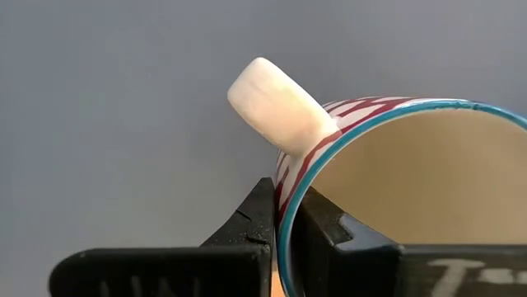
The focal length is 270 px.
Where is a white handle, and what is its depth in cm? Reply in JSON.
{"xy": [277, 107], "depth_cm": 8.4}
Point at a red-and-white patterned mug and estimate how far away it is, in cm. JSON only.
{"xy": [412, 160], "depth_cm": 11.2}
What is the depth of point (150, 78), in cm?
20.7
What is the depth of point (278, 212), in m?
0.084
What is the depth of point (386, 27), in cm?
20.5
